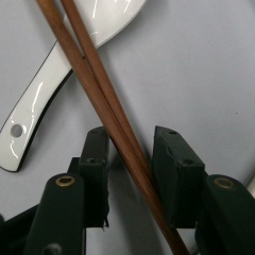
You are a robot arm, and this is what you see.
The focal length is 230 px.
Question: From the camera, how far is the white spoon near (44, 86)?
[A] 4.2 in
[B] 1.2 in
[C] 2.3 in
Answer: A

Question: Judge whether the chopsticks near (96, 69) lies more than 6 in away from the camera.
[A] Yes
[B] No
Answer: B

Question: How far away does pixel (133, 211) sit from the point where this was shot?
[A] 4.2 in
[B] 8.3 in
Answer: A

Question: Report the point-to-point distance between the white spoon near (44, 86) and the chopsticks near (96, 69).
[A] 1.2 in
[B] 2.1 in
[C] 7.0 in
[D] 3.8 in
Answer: A

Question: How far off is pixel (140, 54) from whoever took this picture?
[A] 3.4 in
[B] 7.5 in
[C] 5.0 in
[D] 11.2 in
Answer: C

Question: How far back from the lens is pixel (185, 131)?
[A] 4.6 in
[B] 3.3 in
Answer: A

